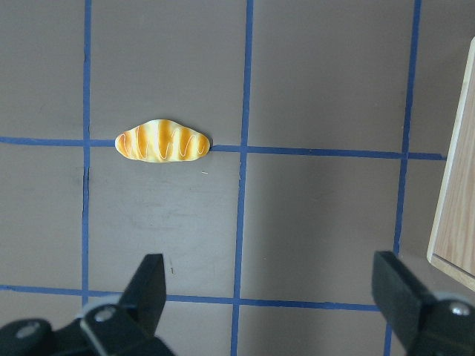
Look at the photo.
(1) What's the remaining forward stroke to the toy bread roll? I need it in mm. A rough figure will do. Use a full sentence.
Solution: Projected onto the approach axis, the distance from the fingertips to the toy bread roll comes to 318 millimeters.
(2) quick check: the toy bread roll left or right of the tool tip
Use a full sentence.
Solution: Aligning the TCP with the toy bread roll requires a shift to the left.
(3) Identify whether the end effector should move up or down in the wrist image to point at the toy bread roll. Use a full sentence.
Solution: In the camera picture, the vertical way to aim at the toy bread roll is up.
